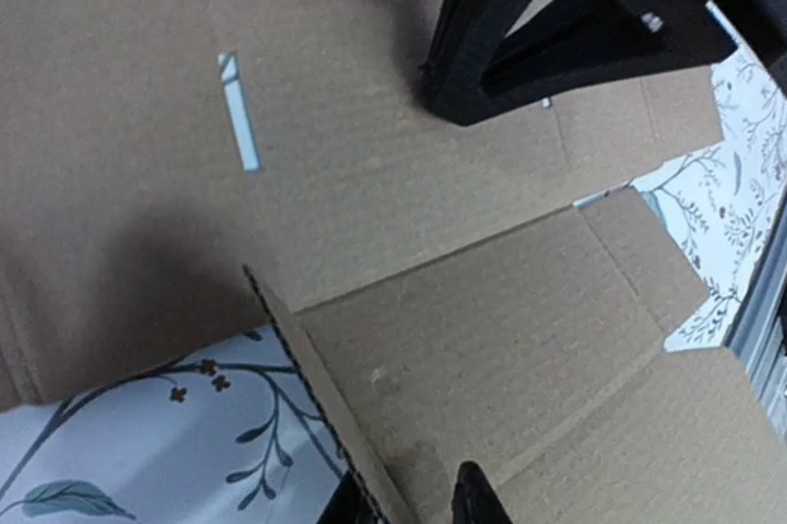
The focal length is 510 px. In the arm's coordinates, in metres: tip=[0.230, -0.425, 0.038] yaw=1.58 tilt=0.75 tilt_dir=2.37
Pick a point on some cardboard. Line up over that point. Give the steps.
Cardboard: pixel (103, 213)
Where the gripper would land: (371, 457)
Gap right in the picture ≈ -0.057 m
Gap up in the picture ≈ 0.055 m
Picture right, in the arm's axes = (cos(yaw), sin(yaw)) = (cos(1.58), sin(1.58)) = (-0.009, 1.000)
Picture up, in the arm's axes = (-sin(yaw), cos(yaw)) = (-1.000, -0.009)
Move = gap right * picture right + gap up * picture up = -0.057 * (-0.009, 1.000) + 0.055 * (-1.000, -0.009) = (-0.054, -0.057) m
Target = tip + move = (0.230, -0.425) + (-0.054, -0.057) = (0.176, -0.482) m
Length of the move = sqrt((-0.054)^2 + (-0.057)^2) = 0.079 m
Lined up already (within 0.02 m)? 0.079 >= 0.02, so no
